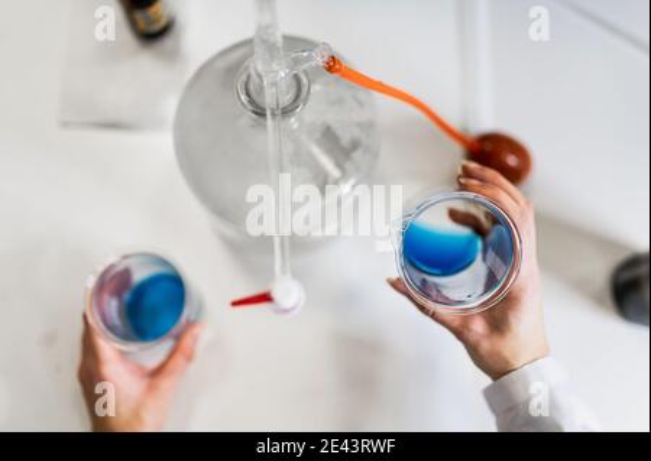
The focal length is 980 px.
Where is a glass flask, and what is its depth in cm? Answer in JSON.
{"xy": [243, 132], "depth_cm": 65.5}
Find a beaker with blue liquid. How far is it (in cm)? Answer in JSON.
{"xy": [457, 253], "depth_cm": 70.0}
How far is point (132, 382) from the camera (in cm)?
73.7
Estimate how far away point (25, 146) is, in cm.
78.2
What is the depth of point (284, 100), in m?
0.63
